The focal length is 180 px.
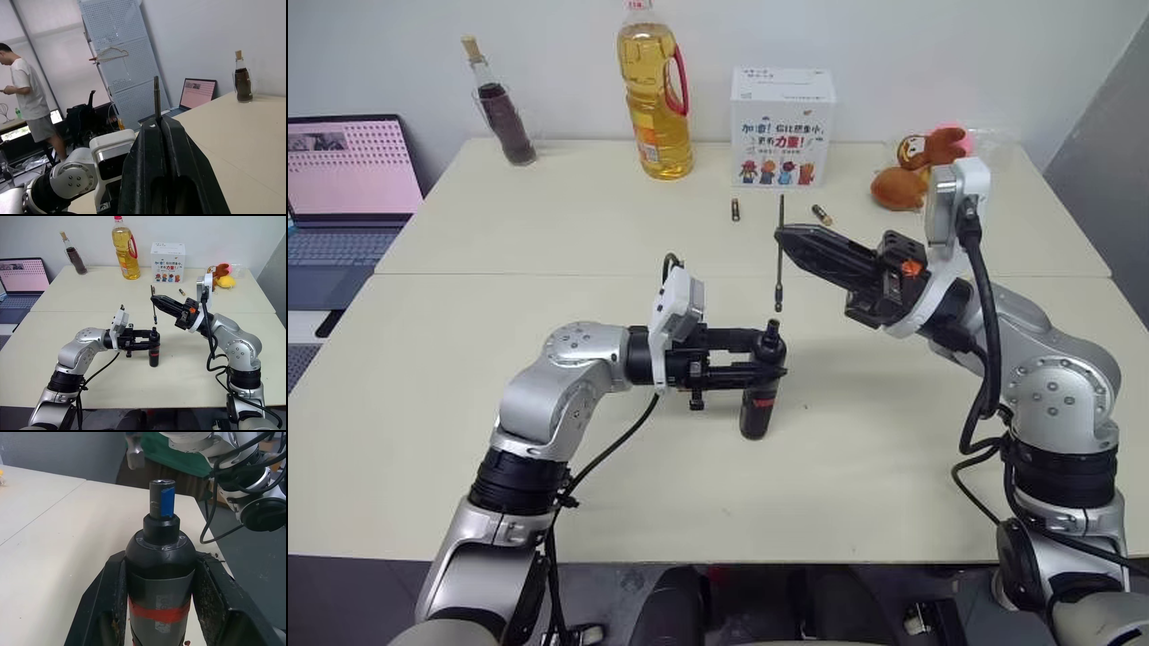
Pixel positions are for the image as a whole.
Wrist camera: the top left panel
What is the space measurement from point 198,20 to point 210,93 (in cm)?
38.7

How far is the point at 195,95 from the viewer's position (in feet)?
3.57

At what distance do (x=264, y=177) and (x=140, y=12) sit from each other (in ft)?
4.76

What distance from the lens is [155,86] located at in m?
0.11

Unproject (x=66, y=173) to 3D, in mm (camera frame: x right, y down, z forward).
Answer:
(-107, 95, 251)

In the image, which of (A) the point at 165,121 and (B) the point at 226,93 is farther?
(B) the point at 226,93

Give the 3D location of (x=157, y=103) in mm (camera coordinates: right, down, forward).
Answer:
(9, -2, 102)

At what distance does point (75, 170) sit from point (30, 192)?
0.10 meters

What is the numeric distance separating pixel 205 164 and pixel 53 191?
27.6 centimetres

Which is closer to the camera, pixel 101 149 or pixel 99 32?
pixel 101 149

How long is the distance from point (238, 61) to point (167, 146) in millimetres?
724

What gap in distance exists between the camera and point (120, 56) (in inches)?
57.98

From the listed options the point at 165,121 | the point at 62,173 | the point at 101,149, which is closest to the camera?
the point at 165,121

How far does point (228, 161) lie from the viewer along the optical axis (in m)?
0.42

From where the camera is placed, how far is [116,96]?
153.6 cm

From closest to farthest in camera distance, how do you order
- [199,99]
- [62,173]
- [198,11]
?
[62,173]
[198,11]
[199,99]

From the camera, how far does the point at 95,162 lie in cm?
17.2

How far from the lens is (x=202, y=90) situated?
103.9 cm

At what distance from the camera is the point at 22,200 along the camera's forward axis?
0.28 metres

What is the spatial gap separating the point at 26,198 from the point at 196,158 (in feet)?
1.05

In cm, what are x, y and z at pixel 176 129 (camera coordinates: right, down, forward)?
(1.6, 1.0, 7.8)

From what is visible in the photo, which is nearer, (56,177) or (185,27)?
(56,177)

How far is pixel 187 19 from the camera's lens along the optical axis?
967mm
